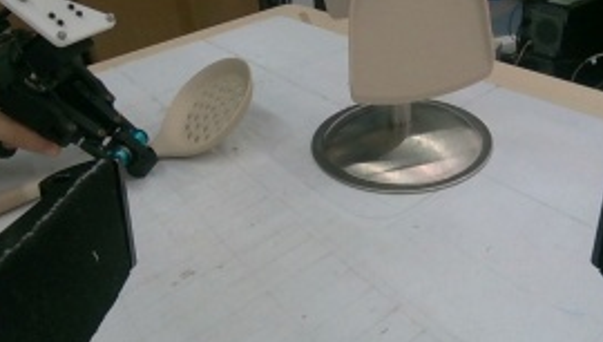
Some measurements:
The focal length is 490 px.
Depth reading at point x=387, y=247?
308 millimetres

What's the distance to point x=177, y=97 from the camera position?
488 millimetres

Check whether the distance from the camera to point x=280, y=249 is below 530 millimetres.
yes

How much farther from the viewer is point x=577, y=52 than point x=318, y=222?
1222 millimetres

